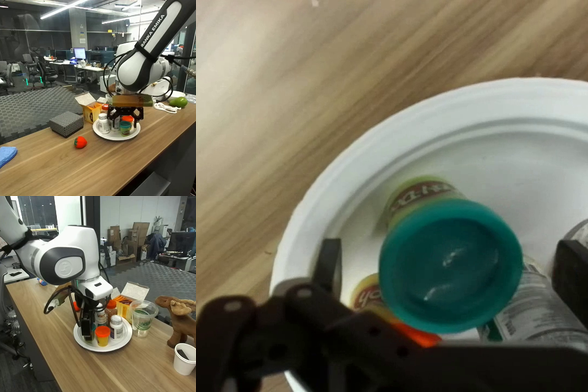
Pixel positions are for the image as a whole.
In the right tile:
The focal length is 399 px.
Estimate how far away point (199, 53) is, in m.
0.164
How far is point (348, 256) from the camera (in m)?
0.192
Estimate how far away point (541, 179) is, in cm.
18.4
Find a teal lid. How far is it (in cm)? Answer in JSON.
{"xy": [451, 267], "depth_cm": 14.4}
